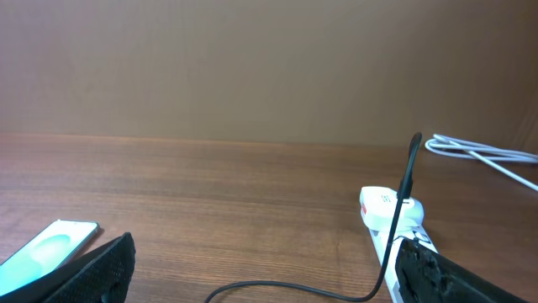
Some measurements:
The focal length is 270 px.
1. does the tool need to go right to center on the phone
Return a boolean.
false
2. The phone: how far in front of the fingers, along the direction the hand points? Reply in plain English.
The approach-axis offset between the TCP and the phone is 18.0 cm.
